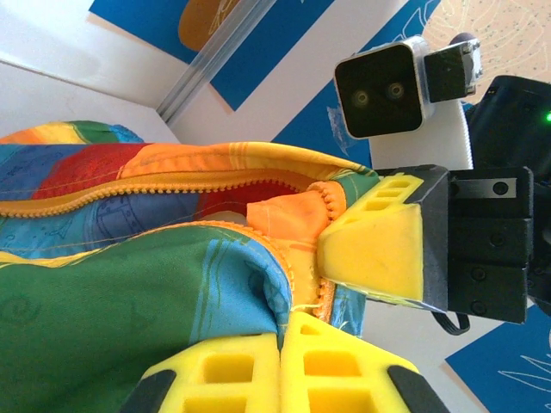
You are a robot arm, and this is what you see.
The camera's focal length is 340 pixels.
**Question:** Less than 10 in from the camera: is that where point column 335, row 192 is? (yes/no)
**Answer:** yes

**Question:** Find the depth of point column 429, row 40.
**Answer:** 24.0 in

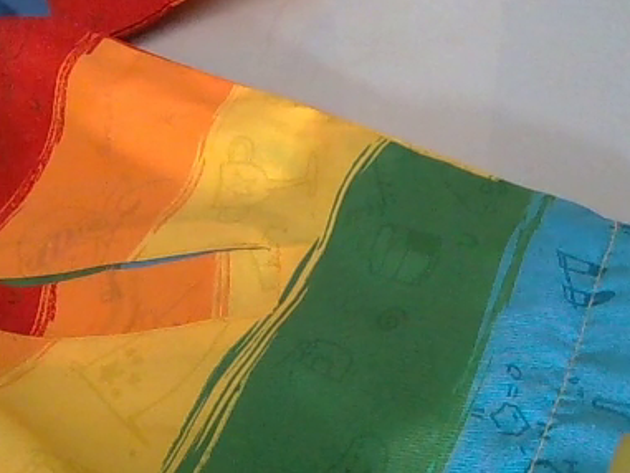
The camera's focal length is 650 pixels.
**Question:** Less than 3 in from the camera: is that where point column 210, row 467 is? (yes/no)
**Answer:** no

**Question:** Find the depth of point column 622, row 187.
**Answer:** 7.8 in

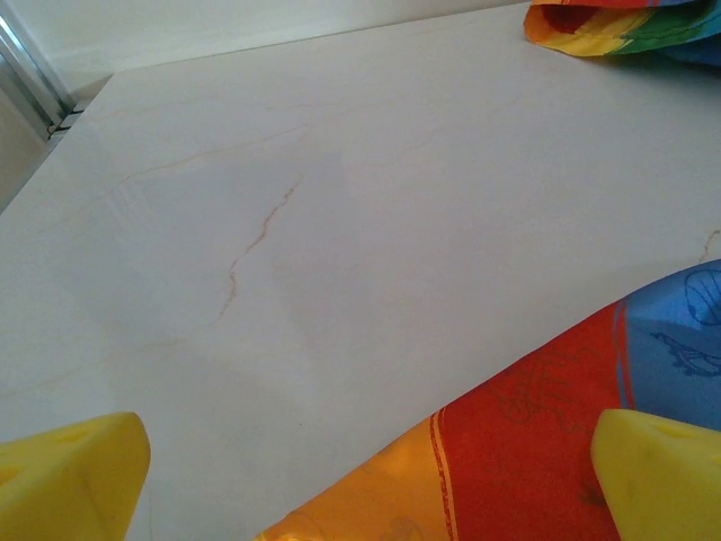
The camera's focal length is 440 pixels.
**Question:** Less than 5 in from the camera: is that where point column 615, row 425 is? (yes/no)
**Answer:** yes

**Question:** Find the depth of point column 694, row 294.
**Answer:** 5.2 in

